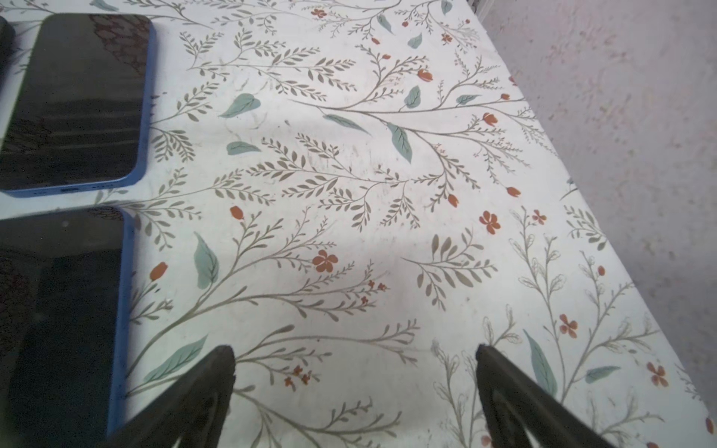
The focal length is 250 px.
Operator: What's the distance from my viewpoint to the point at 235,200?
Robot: approx. 16.4cm
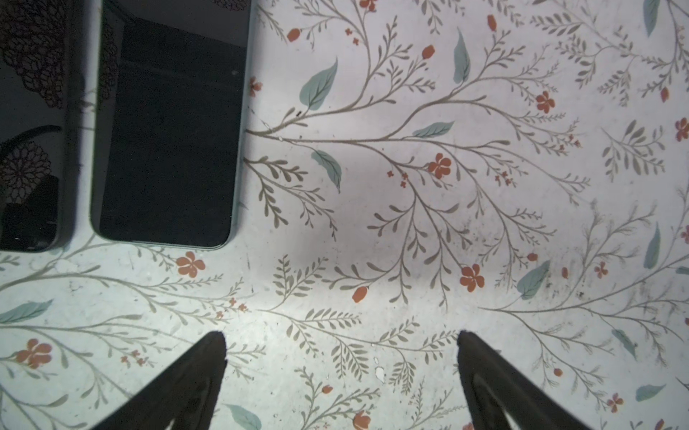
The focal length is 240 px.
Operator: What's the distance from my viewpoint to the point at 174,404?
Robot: approx. 6.8cm
